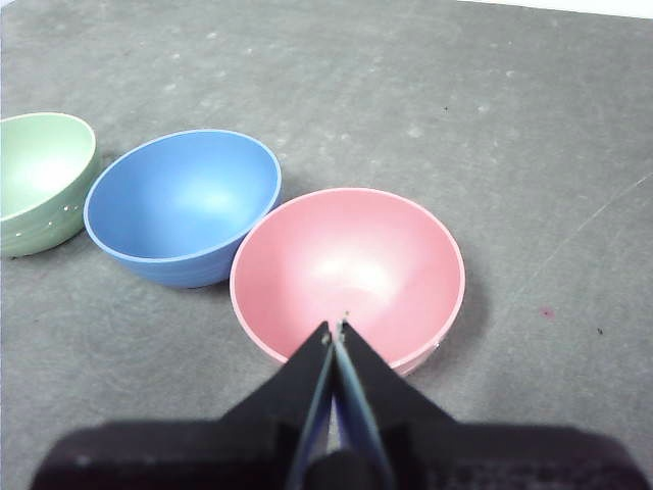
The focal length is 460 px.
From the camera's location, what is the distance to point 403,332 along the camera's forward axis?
0.33 m

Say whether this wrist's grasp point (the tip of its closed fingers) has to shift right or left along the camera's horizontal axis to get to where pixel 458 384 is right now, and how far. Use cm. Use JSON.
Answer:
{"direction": "right", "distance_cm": 8.5}

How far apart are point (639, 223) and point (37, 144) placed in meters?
0.56

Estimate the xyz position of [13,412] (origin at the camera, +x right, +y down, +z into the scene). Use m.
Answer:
(-0.222, 0.117, 0.318)

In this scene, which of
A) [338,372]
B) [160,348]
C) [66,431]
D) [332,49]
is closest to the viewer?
[338,372]

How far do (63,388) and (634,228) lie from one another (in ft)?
1.53

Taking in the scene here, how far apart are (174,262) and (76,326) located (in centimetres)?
12.3

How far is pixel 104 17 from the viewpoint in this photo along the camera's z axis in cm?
73.7

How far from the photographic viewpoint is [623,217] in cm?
40.3

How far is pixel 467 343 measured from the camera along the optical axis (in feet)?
1.10

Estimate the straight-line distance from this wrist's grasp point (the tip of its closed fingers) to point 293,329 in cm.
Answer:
20.8

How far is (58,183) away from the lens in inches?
18.01

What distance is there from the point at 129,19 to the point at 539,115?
0.63 meters

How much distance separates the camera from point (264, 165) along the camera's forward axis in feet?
1.25

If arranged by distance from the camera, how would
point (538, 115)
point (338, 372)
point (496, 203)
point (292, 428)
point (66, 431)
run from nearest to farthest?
point (292, 428) < point (338, 372) < point (66, 431) < point (496, 203) < point (538, 115)

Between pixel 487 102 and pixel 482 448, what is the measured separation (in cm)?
53.3

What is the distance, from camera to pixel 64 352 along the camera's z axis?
347 millimetres

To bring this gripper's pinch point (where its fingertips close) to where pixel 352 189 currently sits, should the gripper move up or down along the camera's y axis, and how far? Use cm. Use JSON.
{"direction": "up", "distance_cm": 6.6}

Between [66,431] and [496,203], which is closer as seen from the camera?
[66,431]

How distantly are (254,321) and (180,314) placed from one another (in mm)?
101

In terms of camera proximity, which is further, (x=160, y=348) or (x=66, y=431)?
(x=160, y=348)

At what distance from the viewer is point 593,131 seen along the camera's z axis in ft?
1.59

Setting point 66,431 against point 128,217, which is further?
point 128,217

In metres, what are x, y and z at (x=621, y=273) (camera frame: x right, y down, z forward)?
(0.227, 0.023, 0.366)

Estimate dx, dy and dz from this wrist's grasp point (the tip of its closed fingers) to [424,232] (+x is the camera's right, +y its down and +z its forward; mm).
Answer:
(64, -34, 192)

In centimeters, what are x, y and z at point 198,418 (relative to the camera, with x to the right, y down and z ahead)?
(-9.2, 11.7, 31.1)

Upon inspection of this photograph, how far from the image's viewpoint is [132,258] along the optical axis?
30.3 cm
